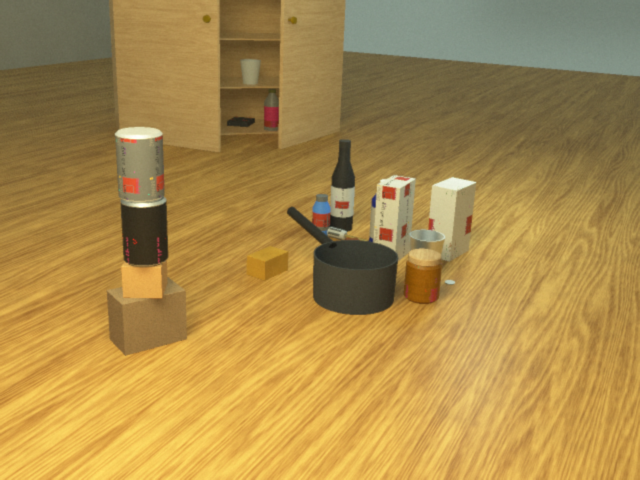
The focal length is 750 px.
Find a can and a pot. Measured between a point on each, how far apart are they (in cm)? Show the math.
Can: at (140, 164), depth: about 117.6 cm
Pot: at (350, 283), depth: about 142.6 cm
Offset in the image plane: about 39.6 cm
Depth offset = 142.6 - 117.6 = 25.0 cm
Straight-line distance = sqrt(offset in the image plane^2 + depth offset^2) = sqrt(39.6^2 + 25.0^2) = 46.8 cm
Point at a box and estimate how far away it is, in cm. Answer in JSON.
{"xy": [394, 213], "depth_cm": 167.0}
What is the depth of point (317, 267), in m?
1.465
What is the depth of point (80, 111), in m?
3.339
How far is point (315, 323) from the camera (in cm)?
140.8
